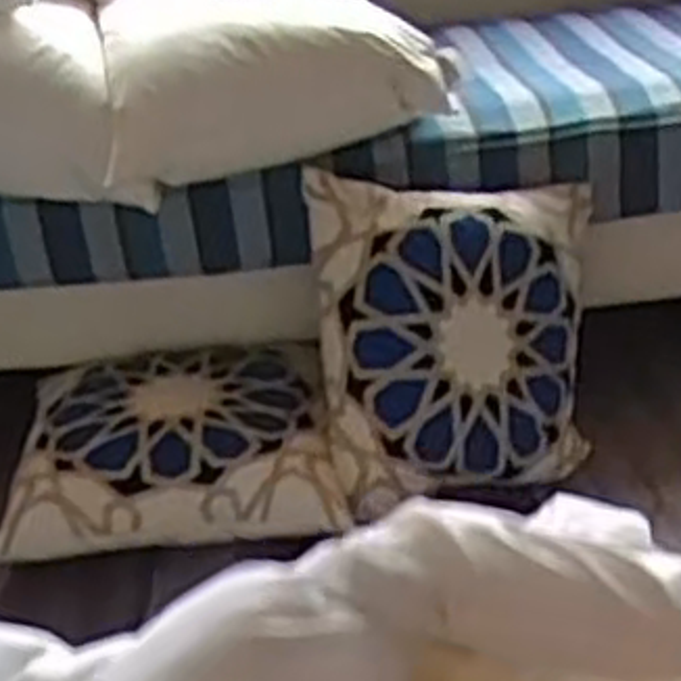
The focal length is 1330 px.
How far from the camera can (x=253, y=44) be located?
62.87 inches

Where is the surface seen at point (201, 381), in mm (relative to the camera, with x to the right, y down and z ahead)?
(-171, 51, 1642)

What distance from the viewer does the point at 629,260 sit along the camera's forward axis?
169.4 centimetres

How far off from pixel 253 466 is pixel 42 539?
25.5 centimetres

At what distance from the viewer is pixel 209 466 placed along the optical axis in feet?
4.943

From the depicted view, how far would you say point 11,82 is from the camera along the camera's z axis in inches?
62.09

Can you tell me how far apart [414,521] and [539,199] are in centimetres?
119.1

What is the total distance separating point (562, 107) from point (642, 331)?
0.305 m

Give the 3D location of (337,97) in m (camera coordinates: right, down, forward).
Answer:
(-0.003, -0.289, 1.610)

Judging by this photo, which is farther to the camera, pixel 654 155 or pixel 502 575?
pixel 654 155

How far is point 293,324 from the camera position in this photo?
5.712ft

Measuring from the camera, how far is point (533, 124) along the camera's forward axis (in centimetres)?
168.6

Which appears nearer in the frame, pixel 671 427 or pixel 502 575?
pixel 502 575

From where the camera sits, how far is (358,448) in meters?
1.530

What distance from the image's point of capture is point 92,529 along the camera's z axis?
59.08 inches

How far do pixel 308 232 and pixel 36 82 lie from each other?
362mm

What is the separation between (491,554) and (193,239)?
4.012ft

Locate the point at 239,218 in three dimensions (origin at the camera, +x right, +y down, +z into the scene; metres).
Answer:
(-0.124, -0.149, 1.650)

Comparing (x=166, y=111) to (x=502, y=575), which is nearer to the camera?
(x=502, y=575)

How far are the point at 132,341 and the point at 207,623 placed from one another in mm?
1338

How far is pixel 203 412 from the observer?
1.572 metres
